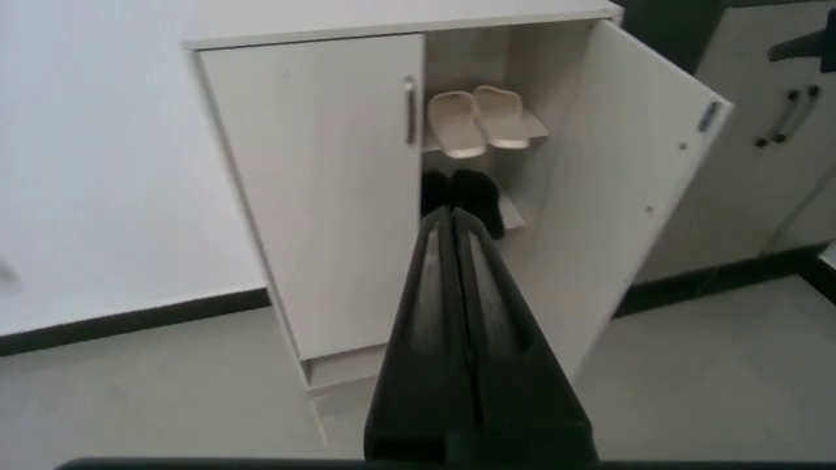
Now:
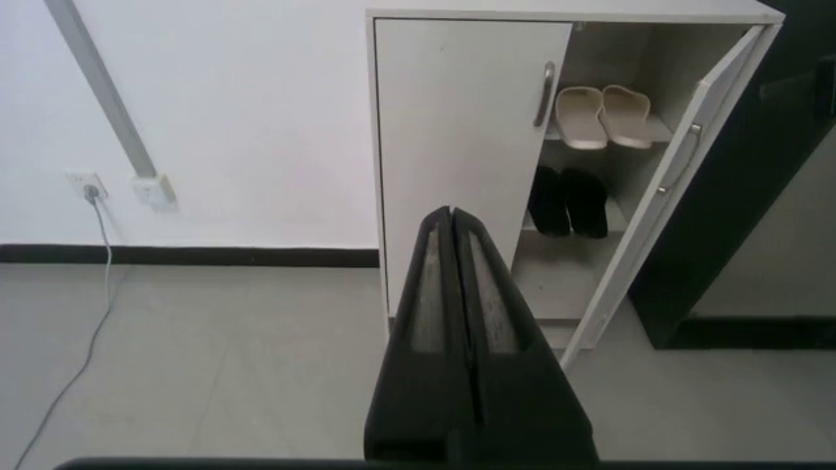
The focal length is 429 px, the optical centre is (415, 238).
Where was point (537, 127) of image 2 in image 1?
[410, 143]
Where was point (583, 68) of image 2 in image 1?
[451, 70]
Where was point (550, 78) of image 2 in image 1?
[413, 91]
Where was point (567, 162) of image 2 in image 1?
[455, 165]
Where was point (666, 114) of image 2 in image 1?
[539, 108]
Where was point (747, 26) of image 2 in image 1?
[591, 21]
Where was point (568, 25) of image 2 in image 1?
[419, 35]
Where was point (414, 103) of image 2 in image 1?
[269, 138]
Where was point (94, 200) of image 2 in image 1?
out of view
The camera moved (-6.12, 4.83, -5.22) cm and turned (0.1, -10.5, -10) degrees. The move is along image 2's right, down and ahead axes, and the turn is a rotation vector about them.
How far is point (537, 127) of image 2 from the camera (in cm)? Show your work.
Match in image 1: (410, 143)
Lens distortion: small
Corrected for the turn = (410, 143) rotated by (-0.1, 10.5, 10) degrees = (506, 150)
Parallax in x = 506 - 537 = -31 px
Pixels from centre = 506 - 415 = 91 px
Depth = (focal length * move right - pixels from centre * move ahead) / parallax = (429 * (-6.12) - 91 * (-5.22)) / (-31) = (-2625.48 - (-475.02)) / (-31) = -2150.46 / (-31) = 69.4 cm
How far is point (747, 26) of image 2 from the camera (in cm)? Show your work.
Match in image 1: (591, 21)
Lens distortion: small
Corrected for the turn = (591, 21) rotated by (-0.1, 10.5, 10) degrees = (732, 43)
Parallax in y = 43 - 26 = 17 px
Pixels from centre = 43 - 238 = -195 px
Depth = (focal length * move down - pixels from centre * move ahead) / parallax = (429 * 4.83 - (-195) * (-5.22)) / 17 = (2072.07 - 1017.9) / 17 = 1054.17 / 17 = 62.0 cm
